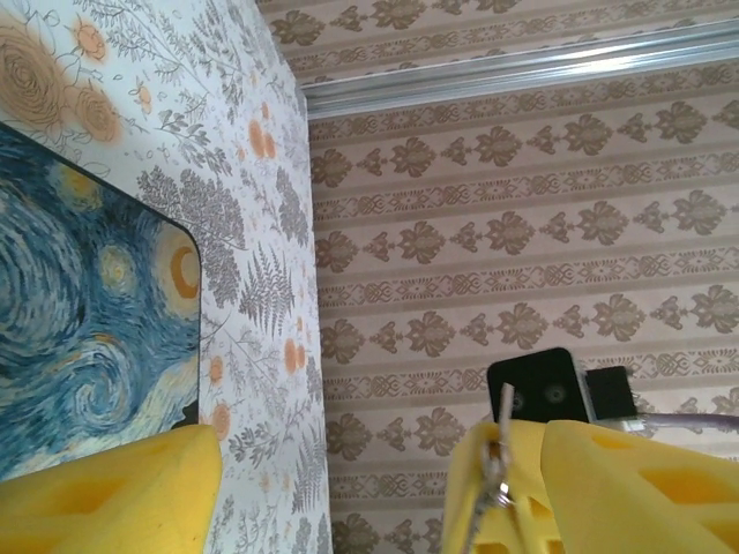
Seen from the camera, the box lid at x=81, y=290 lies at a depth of 11.6 cm.
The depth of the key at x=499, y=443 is 11.0 cm.
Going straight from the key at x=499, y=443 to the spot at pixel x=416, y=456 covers 57.9 cm.
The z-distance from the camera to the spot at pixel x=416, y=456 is 64.5 cm.
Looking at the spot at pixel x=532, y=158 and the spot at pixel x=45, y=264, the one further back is the spot at pixel x=532, y=158.
